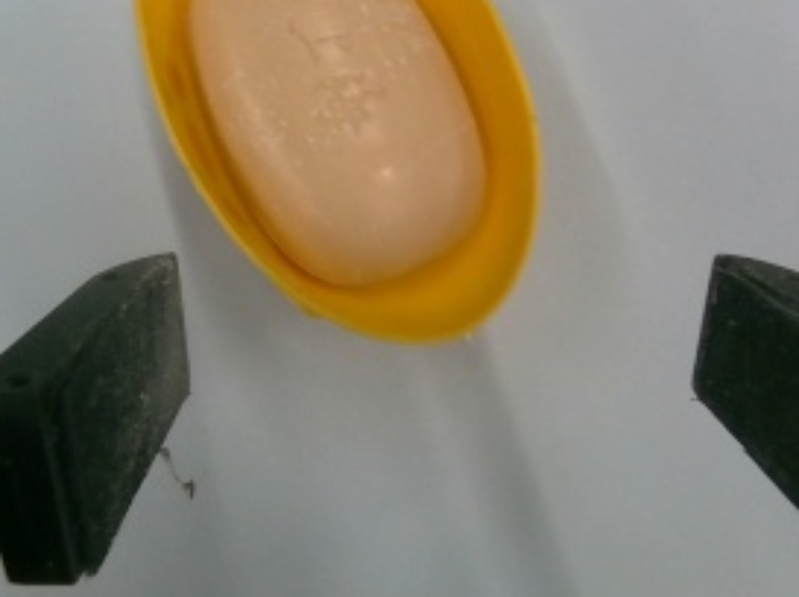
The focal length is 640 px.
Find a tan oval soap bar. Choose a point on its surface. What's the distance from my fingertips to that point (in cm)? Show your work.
Where the fingertips would meet: pixel (441, 291), depth ≈ 11.2 cm
Tan oval soap bar: pixel (343, 115), depth ≈ 14.0 cm
Forward = object depth − fingertip depth = 14.0 − 11.2 = 2.8 cm
Right of the fingertips ≈ -1.9 cm
Down from the fingertips ≈ -3.7 cm
Total distance = √(forward² + right² + down²) = √(2.8² + (-1.9)² + (-3.7)²) = 5.0 cm
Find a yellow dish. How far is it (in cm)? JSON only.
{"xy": [425, 305], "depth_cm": 14.4}
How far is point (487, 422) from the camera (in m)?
0.17
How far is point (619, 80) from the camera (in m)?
0.20
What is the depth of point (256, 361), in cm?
17.7
